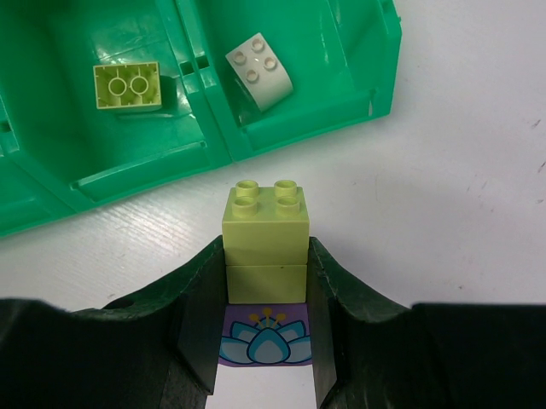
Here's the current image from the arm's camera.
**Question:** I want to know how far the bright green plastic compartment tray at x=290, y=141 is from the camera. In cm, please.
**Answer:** 24.1

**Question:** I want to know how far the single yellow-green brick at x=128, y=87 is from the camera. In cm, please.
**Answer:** 24.6

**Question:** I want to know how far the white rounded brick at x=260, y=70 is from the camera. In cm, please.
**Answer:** 24.8

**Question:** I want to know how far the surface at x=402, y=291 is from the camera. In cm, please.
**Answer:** 28.6

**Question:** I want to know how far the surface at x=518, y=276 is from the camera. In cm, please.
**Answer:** 28.7

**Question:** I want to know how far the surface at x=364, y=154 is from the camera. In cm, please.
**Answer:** 27.7

